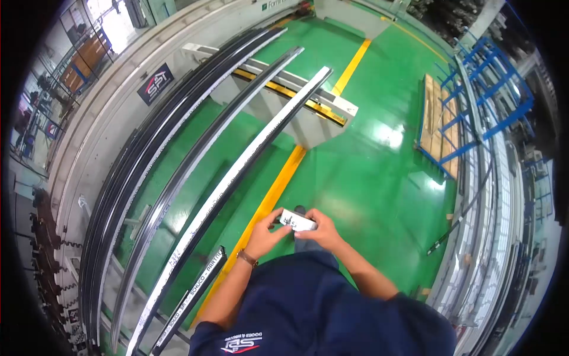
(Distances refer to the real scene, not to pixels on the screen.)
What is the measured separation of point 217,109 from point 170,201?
1246 mm

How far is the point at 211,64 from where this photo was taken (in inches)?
36.68

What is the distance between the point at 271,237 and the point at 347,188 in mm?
1123

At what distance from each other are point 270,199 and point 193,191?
852 millimetres

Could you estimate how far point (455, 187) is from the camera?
5.646 ft

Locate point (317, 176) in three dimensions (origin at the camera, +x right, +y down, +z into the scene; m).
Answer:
(0.255, -0.032, 1.651)

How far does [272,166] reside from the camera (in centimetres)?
161.9

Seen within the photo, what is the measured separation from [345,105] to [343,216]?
0.882 metres

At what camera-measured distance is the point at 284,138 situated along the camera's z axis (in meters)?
1.673

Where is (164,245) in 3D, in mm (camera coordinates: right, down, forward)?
(-1257, 661, 1439)

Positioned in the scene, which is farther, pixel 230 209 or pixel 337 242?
pixel 230 209

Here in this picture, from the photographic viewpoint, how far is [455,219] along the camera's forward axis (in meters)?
1.645

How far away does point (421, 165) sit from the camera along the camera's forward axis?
1.832 metres

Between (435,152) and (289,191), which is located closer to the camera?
(289,191)

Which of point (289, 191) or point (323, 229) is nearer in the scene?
point (323, 229)

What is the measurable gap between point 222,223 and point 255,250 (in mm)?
1159

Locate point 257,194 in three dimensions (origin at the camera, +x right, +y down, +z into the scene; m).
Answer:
(-0.267, 0.126, 1.525)

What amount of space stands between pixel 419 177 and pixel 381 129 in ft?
2.449

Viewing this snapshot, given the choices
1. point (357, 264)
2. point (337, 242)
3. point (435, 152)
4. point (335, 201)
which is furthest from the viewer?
point (435, 152)

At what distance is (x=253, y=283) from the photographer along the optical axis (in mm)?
393

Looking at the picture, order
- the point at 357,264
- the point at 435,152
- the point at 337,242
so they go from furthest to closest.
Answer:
the point at 435,152
the point at 337,242
the point at 357,264

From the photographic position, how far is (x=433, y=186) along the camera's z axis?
1.789 metres

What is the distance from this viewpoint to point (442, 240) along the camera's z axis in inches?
64.07
